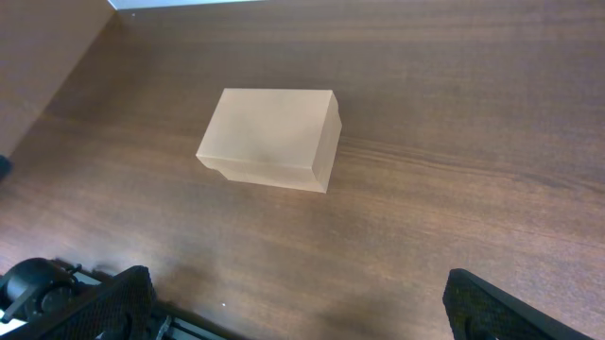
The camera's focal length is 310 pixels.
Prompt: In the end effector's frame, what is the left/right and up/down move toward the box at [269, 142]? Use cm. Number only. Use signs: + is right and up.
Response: (-4.7, -8.1)

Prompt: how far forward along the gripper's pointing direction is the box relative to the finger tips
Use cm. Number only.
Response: 35.7

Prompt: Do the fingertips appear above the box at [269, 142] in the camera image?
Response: no

